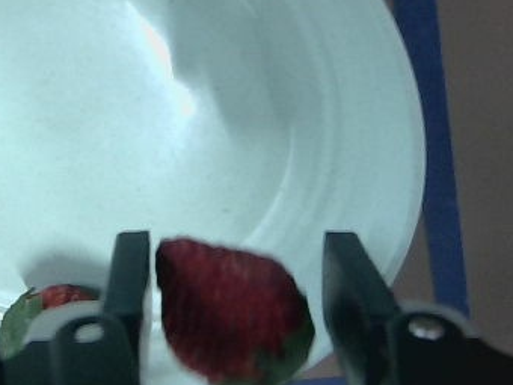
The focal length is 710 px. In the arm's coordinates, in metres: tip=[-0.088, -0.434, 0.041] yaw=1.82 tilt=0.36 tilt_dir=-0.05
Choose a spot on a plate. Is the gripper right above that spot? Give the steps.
Plate: pixel (20, 18)
Where the gripper would land: (239, 271)
Error right in the image: about -0.057 m
Error up in the image: about 0.043 m
Image right, in the arm's axes = (cos(yaw), sin(yaw)) = (cos(1.82), sin(1.82)) = (-0.247, 0.969)
Image up, in the arm's axes = (-sin(yaw), cos(yaw)) = (-0.969, -0.247)
Move = error right * image right + error up * image up = -0.057 * (-0.247, 0.969) + 0.043 * (-0.969, -0.247) = (-0.028, -0.066) m
New position = tip + move = (-0.088, -0.434) + (-0.028, -0.066) = (-0.116, -0.500) m
Distance to move = sqrt((-0.028)^2 + (-0.066)^2) = 0.072 m
Lined up (within 0.02 m)? 0.072 >= 0.02, so no
